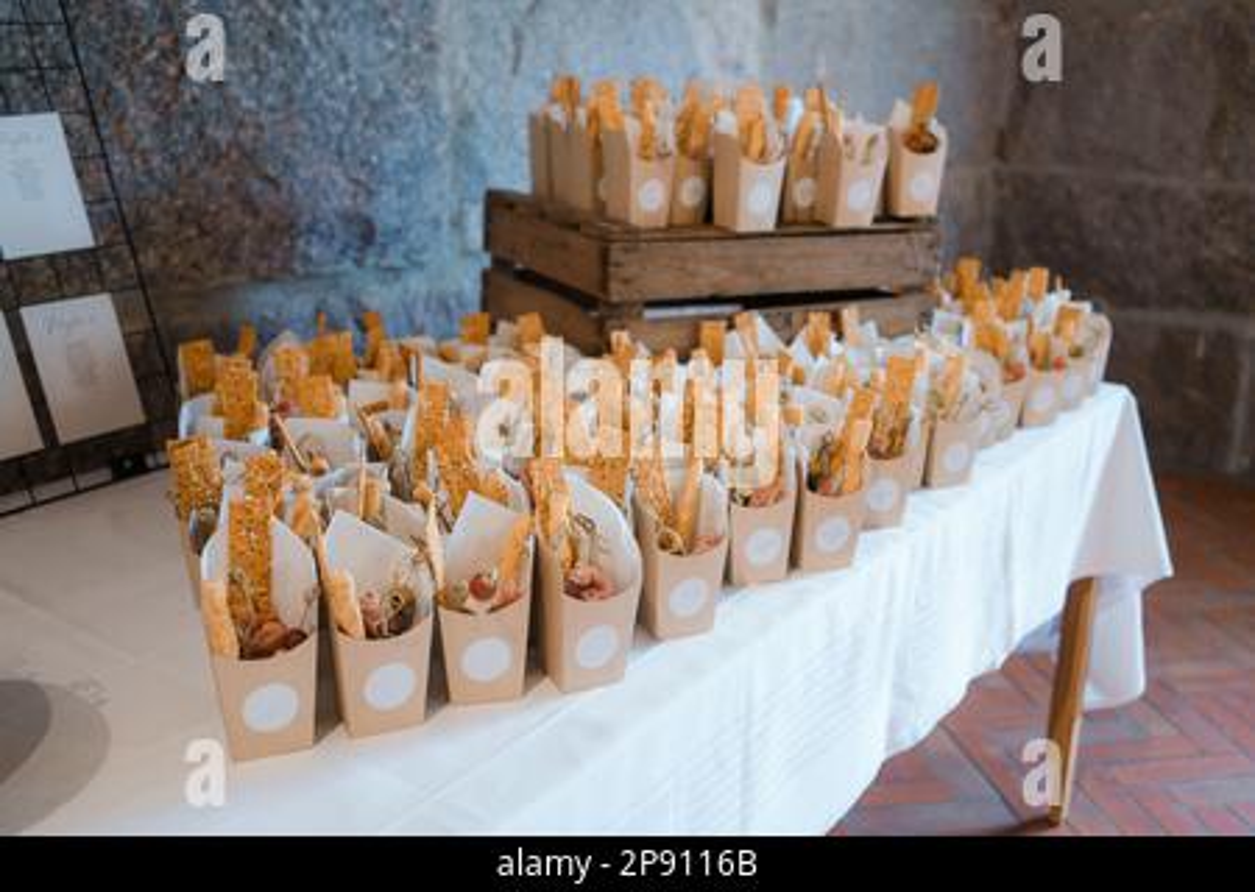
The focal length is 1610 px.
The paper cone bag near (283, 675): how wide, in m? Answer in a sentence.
Width-wise, the paper cone bag near (283, 675) comes in at 0.07 metres.

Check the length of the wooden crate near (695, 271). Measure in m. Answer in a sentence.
The longest side of the wooden crate near (695, 271) is approximately 0.45 metres.

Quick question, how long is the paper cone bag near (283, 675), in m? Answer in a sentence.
End to end, the paper cone bag near (283, 675) spans about 0.15 metres.

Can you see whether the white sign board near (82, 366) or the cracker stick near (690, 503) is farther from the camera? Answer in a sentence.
Comparing the cracker stick near (690, 503) and the white sign board near (82, 366), the more distant object is the white sign board.

